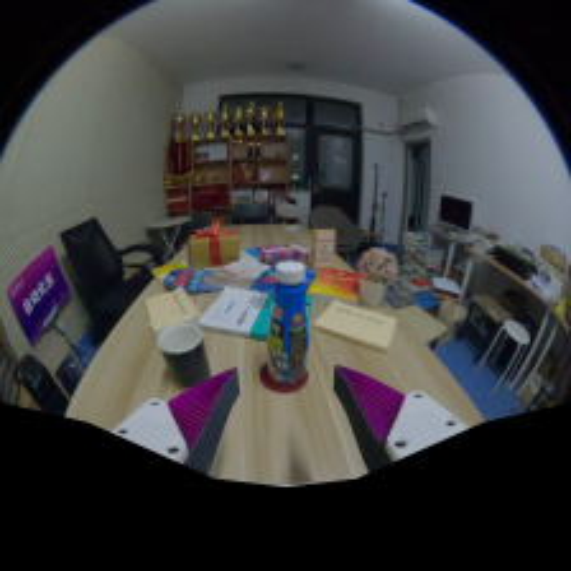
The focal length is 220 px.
**If I'm looking through this camera, how far away is the long wooden table at [281, 434]? No need to be exact.**
Depth: 0.28 meters.

**The spot at pixel [358, 462] vs the dark grey cup at [184, 353], which is nearer the lens?**
It looks like the spot at pixel [358, 462] is nearer.

**how far is the round dark red coaster at [284, 388] from the dark grey cup at [184, 353] in real life
No need to be exact.**
It comes to 0.18 meters.

**How do the bottle at [289, 319] and the round dark red coaster at [284, 388] compare, which is closer to the camera?**
Should be the bottle.

**Tell me if the yellow sheet at [358, 325] is nearer to the camera than 0.39 meters.**
No.

**What is the distance between the camera and the spot at pixel [245, 189]? No need to be exact.**
It's roughly 3.17 meters from the lens.

**The yellow sheet at [358, 325] to the long wooden table at [281, 434], how far? No need to be exact.**
They're about 0.32 meters apart.

**camera to the spot at pixel [332, 105] distance pls
No need to be exact.**
Its depth is about 2.81 meters.

